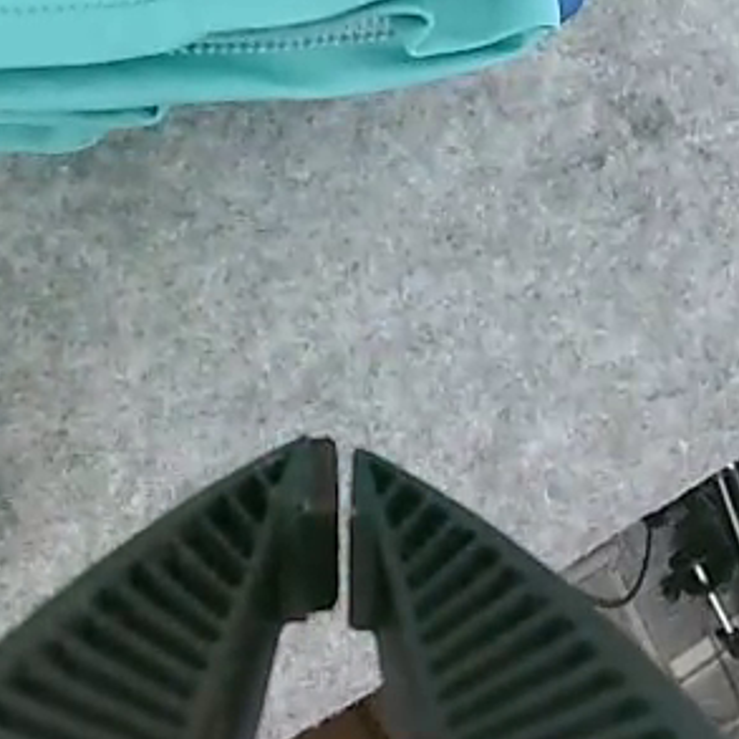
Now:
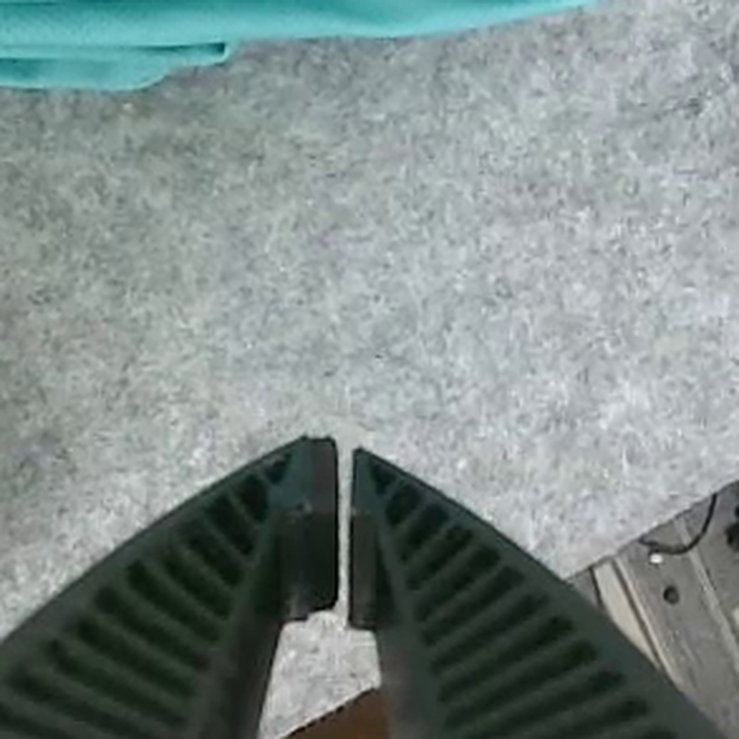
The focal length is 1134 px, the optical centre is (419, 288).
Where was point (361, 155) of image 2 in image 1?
[288, 211]
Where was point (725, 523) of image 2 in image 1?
[659, 574]
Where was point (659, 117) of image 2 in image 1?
[566, 170]
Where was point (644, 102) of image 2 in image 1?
[550, 157]
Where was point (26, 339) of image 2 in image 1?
out of view
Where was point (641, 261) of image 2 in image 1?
[554, 305]
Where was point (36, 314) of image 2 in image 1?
out of view
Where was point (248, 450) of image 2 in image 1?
[185, 496]
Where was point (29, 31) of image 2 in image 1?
out of view
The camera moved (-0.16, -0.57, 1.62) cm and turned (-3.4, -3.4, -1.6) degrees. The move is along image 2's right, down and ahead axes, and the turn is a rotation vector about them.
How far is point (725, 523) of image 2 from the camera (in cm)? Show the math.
Same point in image 1: (659, 574)
Lens distortion: small
With the camera's turn undone = (659, 574) rotated by (3.4, 3.4, 1.6) degrees = (719, 514)
Disparity in y = 514 - 523 = -9 px, too small to triangulate
Depth by eye ≈ 122.2 cm
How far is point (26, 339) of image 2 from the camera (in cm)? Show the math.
Same point in image 1: out of view, so can't triangulate
Depth by eye ≈ 25.7 cm
